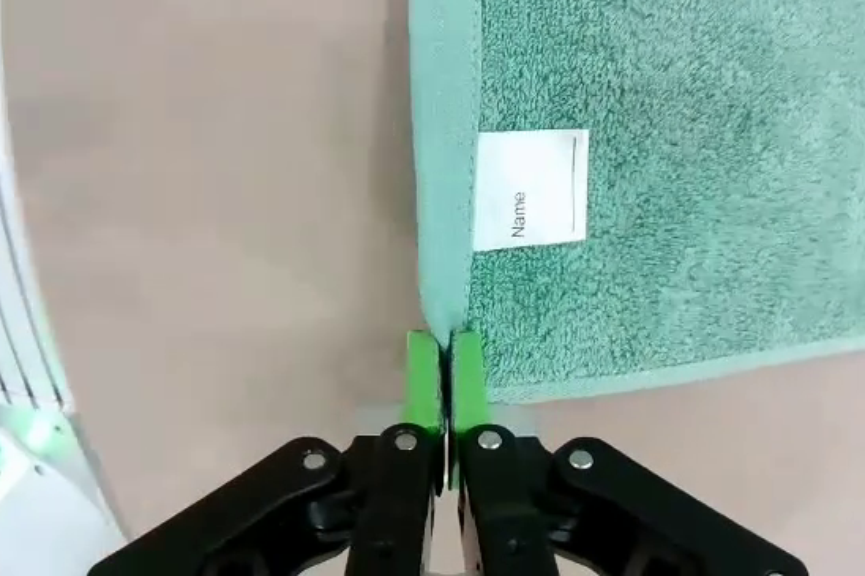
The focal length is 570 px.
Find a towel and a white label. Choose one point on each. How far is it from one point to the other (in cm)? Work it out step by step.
Towel: pixel (696, 56), depth ≈ 14.4 cm
White label: pixel (531, 190), depth ≈ 15.2 cm
Offset in the image plane ≈ 5.9 cm
Depth offset = 15.2 − 14.4 = 0.8 cm
Straight-line distance = √(offset in the image plane² + depth offset²) = √(5.9² + 0.8²) = 6.0 cm
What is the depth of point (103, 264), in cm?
15.6
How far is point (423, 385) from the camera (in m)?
0.12
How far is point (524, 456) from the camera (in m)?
0.10
